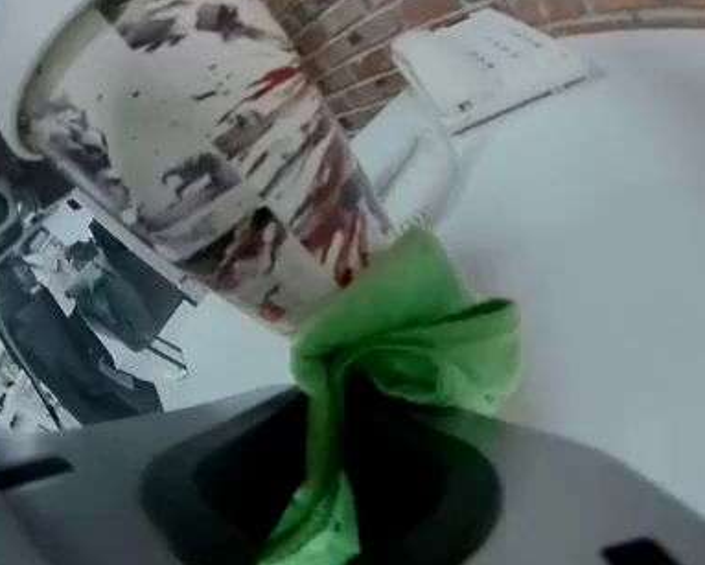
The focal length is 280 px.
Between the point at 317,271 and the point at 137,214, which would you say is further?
the point at 317,271

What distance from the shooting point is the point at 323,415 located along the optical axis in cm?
10.7

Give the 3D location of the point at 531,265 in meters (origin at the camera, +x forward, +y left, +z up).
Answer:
(0.139, -0.098, 0.007)

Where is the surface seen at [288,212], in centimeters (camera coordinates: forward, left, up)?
(6.6, 1.6, 1.7)

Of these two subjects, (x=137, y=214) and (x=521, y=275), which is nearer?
(x=137, y=214)

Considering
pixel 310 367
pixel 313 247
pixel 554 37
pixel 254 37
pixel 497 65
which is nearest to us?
pixel 254 37

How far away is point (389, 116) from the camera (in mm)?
361

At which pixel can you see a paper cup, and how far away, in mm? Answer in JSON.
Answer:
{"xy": [194, 133], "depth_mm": 46}

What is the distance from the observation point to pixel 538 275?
0.13 metres

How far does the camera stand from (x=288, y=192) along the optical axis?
0.208 ft

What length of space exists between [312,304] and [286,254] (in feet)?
0.07

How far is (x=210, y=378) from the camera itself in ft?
0.82

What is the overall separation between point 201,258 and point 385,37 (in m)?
0.60

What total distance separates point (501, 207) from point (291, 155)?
15.9 cm

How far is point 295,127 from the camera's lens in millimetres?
59

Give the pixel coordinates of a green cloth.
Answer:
[405, 341]

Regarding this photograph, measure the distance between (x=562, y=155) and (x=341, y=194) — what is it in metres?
0.19

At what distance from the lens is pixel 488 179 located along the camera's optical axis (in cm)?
18.7

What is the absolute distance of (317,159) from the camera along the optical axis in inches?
2.61
